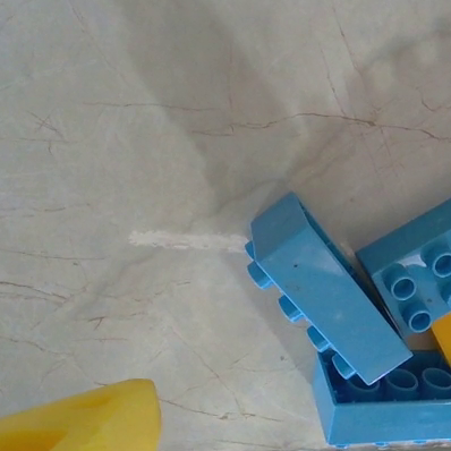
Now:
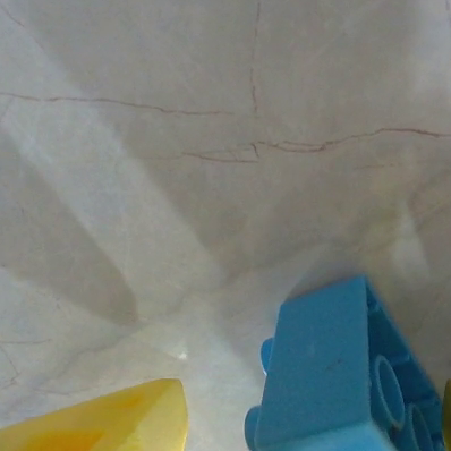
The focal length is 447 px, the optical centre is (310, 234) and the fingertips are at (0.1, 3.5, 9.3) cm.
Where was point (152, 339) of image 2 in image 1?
[173, 252]
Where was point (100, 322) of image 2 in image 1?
[140, 242]
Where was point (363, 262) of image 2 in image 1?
[297, 192]
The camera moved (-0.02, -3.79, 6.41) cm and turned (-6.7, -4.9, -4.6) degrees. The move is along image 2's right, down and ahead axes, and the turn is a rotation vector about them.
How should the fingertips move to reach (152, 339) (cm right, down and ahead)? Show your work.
Match in image 1: (173, 252)
Lens distortion: small
With the camera's turn undone = (173, 252) rotated by (6.7, 4.9, 4.6) degrees = (215, 191)
Disparity in y = 191 - 339 = -148 px
Pixels from centre = 191 - 234 = -43 px
Depth = (focal length * move down - pixels from centre * move ahead) / disparity = (447 * (-3.79) - (-43) * 6.41) / (-148) = (-1694.13 - (-275.63)) / (-148) = -1418.5 / (-148) = 9.6 cm
Right of the camera = (x - centre x) * depth / focal length = (152 - 310) * 9.6 / 447 = -3.4 cm
Down from the camera = (y - centre y) * depth / focal length = (339 - 234) * 9.6 / 447 = 2.3 cm
Offset = (right, down, depth) - fingertips = (-3.4, 2.3, 9.6) - (0.1, 3.5, 9.3) = (-3.5, -1.2, 0.3) cm
Would the fingertips close on that exact spot? maybe
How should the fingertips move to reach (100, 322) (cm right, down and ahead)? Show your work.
Match in image 1: (140, 242)
Lens distortion: small
With the camera's turn undone = (140, 242) rotated by (6.7, 4.9, 4.6) degrees = (184, 178)
Disparity in y = 178 - 322 = -144 px
Pixels from centre = 178 - 234 = -56 px
Depth = (focal length * move down - pixels from centre * move ahead) / disparity = (447 * (-3.79) - (-56) * 6.41) / (-144) = (-1694.13 - (-358.96)) / (-144) = -1335.17 / (-144) = 9.3 cm
Right of the camera = (x - centre x) * depth / focal length = (100 - 310) * 9.3 / 447 = -4.4 cm
Down from the camera = (y - centre y) * depth / focal length = (322 - 234) * 9.3 / 447 = 1.8 cm
Offset = (right, down, depth) - fingertips = (-4.4, 1.8, 9.3) - (0.1, 3.5, 9.3) = (-4.5, -1.7, 0.0) cm
Would the fingertips close on that exact spot? maybe
